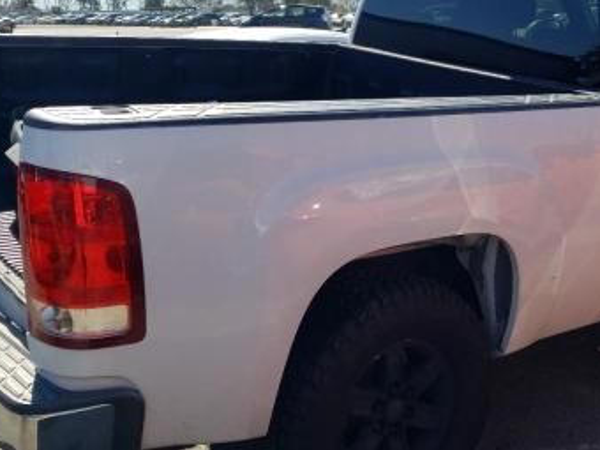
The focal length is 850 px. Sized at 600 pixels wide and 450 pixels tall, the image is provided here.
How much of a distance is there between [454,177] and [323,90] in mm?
2278

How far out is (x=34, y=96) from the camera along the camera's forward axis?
415cm

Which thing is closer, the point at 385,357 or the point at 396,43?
the point at 385,357

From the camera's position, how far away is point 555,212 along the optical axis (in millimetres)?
2934

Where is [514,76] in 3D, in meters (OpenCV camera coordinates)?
(0.95, -0.66, 3.72)

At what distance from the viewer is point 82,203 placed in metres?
2.11

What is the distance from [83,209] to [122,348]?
0.37 metres

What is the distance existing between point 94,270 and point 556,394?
2.62 m

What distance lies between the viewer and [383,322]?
2611mm

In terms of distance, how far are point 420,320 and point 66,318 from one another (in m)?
1.09

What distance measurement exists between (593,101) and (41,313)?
2.01m

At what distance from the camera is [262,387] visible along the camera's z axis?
244 cm

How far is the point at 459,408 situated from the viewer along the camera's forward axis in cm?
292

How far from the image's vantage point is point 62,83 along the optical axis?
13.8 feet

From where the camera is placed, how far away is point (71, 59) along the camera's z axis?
13.9 ft

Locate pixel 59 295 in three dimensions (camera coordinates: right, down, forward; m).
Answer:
(-0.59, 0.18, 2.20)

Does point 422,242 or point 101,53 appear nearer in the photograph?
point 422,242

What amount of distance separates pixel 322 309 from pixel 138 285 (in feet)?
2.22

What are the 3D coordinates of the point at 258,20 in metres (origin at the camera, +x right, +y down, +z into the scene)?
(-2.11, -10.67, 44.96)

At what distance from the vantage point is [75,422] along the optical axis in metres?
2.20

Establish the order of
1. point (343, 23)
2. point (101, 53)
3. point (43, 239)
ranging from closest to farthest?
point (43, 239)
point (101, 53)
point (343, 23)

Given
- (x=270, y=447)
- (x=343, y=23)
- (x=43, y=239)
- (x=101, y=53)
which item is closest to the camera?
(x=43, y=239)

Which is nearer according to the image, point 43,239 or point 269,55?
point 43,239
